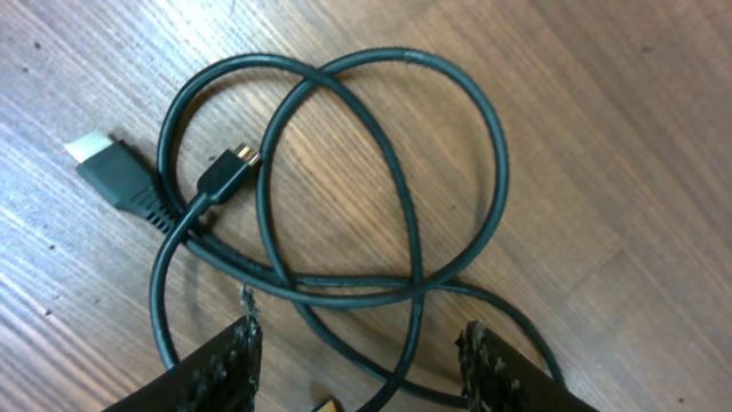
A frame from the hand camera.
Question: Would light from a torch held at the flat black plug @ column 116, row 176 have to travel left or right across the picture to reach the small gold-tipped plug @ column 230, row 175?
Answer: right

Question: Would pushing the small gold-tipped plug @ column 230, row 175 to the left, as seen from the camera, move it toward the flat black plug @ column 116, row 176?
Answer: yes

